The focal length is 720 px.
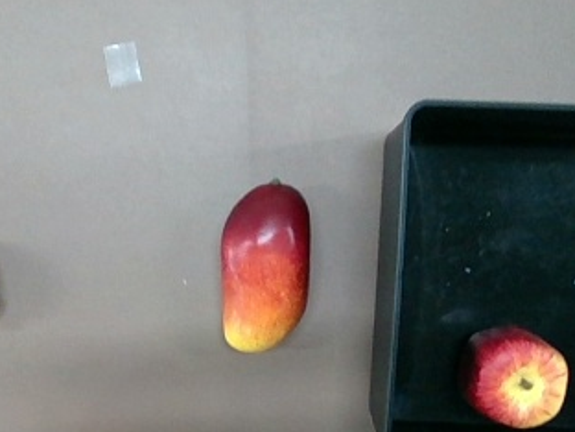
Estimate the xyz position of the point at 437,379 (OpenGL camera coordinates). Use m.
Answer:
(0.113, -0.125, -0.555)

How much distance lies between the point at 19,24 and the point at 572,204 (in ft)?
1.404

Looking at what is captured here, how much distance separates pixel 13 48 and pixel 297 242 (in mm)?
253

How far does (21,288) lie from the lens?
1.720 ft

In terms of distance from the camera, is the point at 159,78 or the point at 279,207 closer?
the point at 279,207

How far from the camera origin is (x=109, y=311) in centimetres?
53.0

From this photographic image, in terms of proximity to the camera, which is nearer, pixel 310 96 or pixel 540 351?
pixel 540 351

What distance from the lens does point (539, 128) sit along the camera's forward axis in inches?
20.16

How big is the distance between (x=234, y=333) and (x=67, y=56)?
237mm

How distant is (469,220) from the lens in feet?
1.805

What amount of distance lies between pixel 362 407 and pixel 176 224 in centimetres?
20.0

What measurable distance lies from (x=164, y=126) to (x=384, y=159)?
0.163 metres

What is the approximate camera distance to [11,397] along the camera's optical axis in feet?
1.732

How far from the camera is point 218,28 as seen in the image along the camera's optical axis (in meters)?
0.528

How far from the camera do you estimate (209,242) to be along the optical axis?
53.4 cm

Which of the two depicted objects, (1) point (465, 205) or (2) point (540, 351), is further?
(1) point (465, 205)

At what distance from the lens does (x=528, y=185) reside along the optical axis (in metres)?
0.553

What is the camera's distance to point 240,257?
48.4 centimetres

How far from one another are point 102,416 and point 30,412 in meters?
0.057

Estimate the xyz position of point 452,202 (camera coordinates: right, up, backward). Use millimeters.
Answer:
(119, 9, -548)

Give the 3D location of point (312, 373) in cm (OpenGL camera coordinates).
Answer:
(1.8, -12.1, -54.7)
